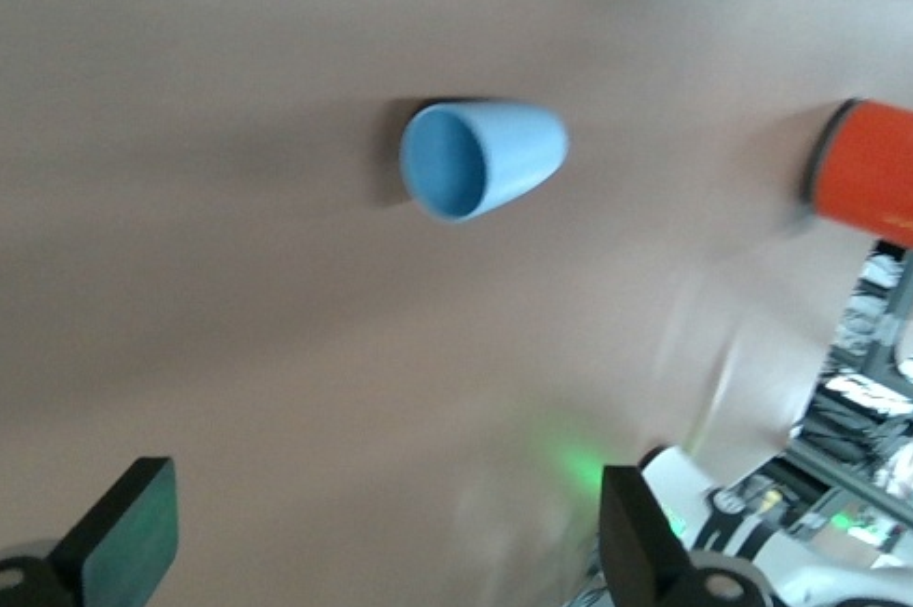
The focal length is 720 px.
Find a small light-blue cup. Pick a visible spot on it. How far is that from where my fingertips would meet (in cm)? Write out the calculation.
Where the fingertips would meet: at (389, 504), depth: about 16.4 cm
Small light-blue cup: at (468, 177), depth: about 51.8 cm
Forward = object depth - fingertip depth = 51.8 - 16.4 = 35.4 cm
Right of the fingertips: about 3.5 cm
Down from the fingertips: about -10.1 cm
Straight-line distance = sqrt(forward^2 + right^2 + down^2) = sqrt(35.4^2 + 3.5^2 + (-10.1)^2) = 37.0 cm
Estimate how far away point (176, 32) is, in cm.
36.7
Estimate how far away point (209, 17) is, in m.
0.375
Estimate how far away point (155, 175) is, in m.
0.388
